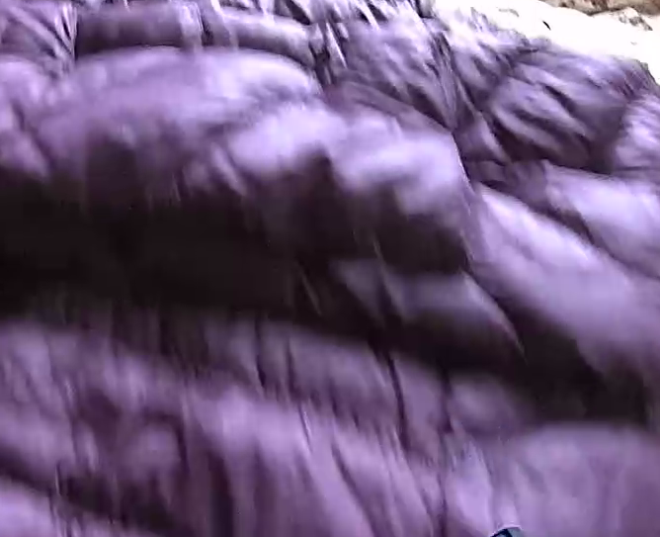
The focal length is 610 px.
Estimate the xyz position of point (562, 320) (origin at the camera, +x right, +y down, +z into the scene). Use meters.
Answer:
(0.062, 0.012, 0.154)

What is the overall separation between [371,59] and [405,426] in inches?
5.18

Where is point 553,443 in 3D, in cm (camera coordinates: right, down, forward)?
(6.0, 4.3, 14.7)

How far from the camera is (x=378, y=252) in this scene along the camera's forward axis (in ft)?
0.534

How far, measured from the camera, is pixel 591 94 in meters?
0.215

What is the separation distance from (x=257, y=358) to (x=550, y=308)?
79mm

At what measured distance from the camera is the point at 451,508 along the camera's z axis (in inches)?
5.23

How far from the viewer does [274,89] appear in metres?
0.185

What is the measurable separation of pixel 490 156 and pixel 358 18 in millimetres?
100

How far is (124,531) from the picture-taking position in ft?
0.383

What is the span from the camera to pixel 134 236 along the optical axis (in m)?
0.160

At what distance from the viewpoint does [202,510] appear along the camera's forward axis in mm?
122

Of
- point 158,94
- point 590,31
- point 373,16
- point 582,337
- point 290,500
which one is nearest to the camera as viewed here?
point 290,500

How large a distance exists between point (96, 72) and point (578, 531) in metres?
0.194

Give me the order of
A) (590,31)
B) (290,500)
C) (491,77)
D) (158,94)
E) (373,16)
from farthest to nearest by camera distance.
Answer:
(590,31)
(373,16)
(491,77)
(158,94)
(290,500)

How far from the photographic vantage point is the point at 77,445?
127mm

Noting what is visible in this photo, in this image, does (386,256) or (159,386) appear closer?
(159,386)

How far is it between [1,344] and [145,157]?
0.064 metres

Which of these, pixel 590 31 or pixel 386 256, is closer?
pixel 386 256

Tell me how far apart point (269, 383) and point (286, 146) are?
6.4cm

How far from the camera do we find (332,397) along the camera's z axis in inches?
5.83

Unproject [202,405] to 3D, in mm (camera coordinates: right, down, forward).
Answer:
(-30, 32, 139)

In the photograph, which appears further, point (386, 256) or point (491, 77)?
point (491, 77)
